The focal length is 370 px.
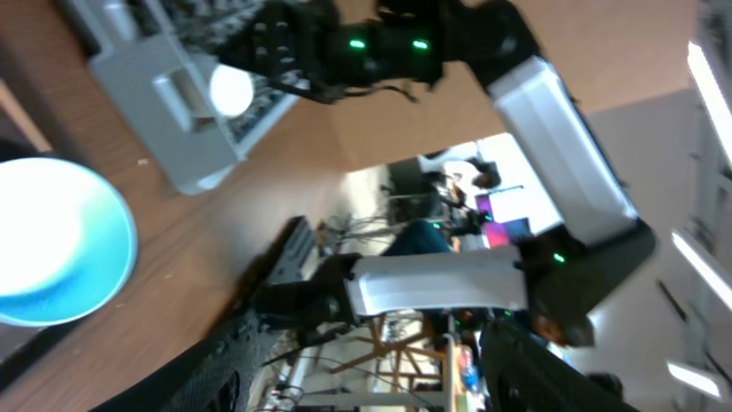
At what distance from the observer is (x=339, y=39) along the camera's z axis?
33.0cm

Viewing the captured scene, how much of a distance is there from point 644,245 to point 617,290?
0.162 ft

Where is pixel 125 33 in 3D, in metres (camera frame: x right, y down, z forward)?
(-0.224, -0.159, 0.337)

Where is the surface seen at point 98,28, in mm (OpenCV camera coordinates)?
(-247, -163, 336)

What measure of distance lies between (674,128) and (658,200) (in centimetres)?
63.8

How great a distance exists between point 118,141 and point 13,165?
0.129m

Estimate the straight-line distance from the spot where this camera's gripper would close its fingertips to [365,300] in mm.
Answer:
356

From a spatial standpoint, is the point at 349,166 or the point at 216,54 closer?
the point at 216,54

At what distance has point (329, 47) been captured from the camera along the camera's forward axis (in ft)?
1.093

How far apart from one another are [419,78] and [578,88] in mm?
597

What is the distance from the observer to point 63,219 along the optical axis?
30.7cm

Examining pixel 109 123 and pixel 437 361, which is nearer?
pixel 109 123

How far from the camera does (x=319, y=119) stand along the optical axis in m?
0.878

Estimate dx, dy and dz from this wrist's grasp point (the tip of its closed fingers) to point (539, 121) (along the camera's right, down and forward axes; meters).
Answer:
(0.145, -0.105, 0.217)

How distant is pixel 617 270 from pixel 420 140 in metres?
0.653

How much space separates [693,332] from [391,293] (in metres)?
4.632

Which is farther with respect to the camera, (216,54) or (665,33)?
(665,33)

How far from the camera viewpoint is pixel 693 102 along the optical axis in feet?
9.490

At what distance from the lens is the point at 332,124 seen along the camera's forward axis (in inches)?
37.53

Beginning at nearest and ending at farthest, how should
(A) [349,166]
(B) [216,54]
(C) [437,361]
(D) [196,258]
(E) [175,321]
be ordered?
(B) [216,54] → (E) [175,321] → (D) [196,258] → (A) [349,166] → (C) [437,361]

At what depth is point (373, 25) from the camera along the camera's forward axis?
1.071 feet

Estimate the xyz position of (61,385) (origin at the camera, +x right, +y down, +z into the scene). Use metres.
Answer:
(-0.244, 0.141, 0.291)

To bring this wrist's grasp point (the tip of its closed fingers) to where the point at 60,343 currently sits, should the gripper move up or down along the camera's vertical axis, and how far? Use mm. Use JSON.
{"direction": "down", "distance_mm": 77}

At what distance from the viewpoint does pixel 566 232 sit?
14.83 inches

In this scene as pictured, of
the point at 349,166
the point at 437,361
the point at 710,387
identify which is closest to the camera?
the point at 349,166

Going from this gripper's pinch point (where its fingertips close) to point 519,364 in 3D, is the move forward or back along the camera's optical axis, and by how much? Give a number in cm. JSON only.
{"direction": "back", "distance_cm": 2.3}

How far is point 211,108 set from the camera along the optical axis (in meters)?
0.373
